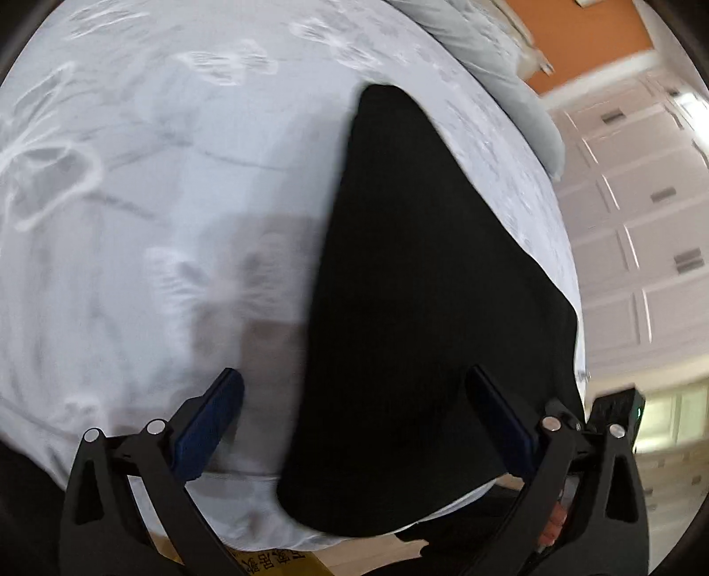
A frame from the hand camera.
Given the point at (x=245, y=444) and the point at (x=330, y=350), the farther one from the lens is the point at (x=330, y=350).
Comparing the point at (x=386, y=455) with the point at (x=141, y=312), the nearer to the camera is the point at (x=141, y=312).
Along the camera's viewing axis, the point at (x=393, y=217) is 15.1 cm out.
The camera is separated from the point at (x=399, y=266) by 14.3 cm.
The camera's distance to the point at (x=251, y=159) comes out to 13.2 cm.
